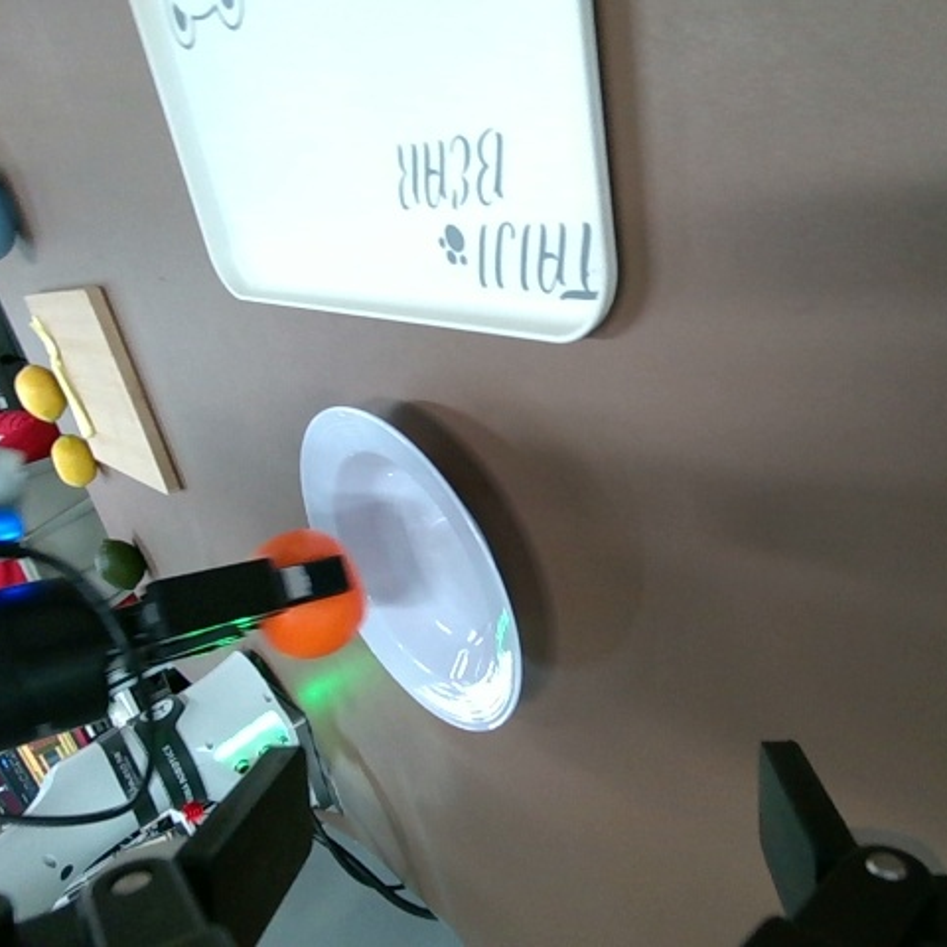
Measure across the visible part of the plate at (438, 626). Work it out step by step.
Actual size: about 21.3 cm
Edges: (341, 407), (487, 729)
Size in pixels = sqrt((487 - 341)^2 + (729 - 407)^2) = 354 px
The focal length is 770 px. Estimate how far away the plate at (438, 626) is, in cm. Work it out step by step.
Depth = focal length * actual size / size in pixels = 770 * 21.3 / 354 = 46.3 cm
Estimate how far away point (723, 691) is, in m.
0.355
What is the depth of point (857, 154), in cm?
22.2
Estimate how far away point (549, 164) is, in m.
0.302
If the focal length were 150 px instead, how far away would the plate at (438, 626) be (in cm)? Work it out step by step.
Depth = focal length * actual size / size in pixels = 150 * 21.3 / 354 = 9.0 cm
